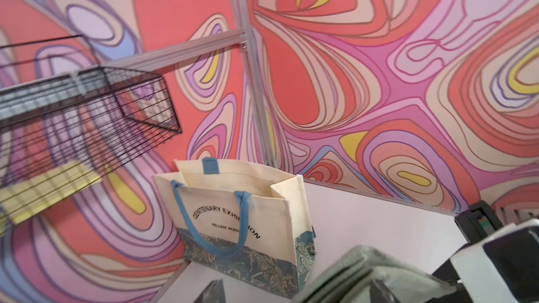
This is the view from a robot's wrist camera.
**What's the horizontal offset of the cream tote at pixel (241, 217) from the tool tip in this view, in mm?**
left by 97 mm

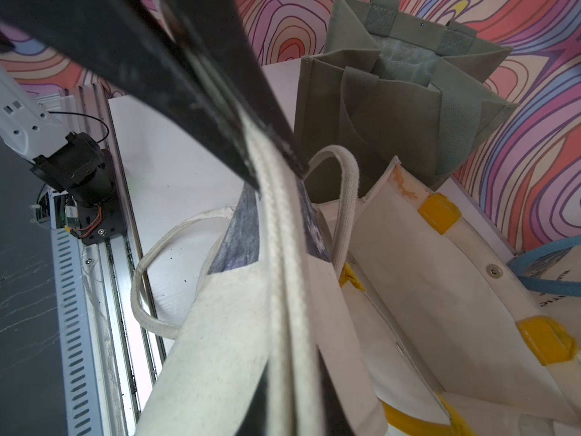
**What's the horizontal offset of the cream bag at pixel (432, 283) from the tool tip in this view, in mm?**
right by 190 mm

